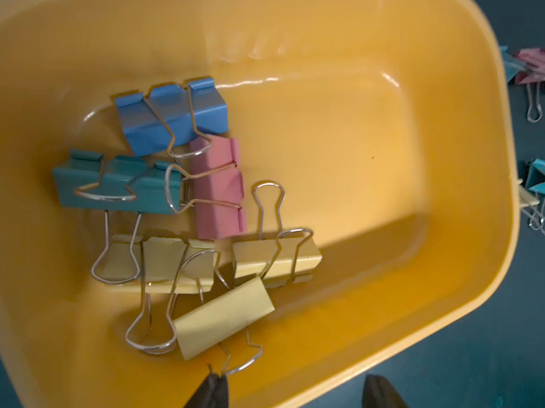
### Does the pink clip seen at (220, 220) need to move down or up in the image so that it reaches the blue clip seen at (144, 113)?
up

### Does the blue clip seen at (144, 113) measure over 13 mm across? (Y/N)
Y

### Centring the blue clip seen at (144, 113) horizontally in the frame: does it need to travel right or left?
right

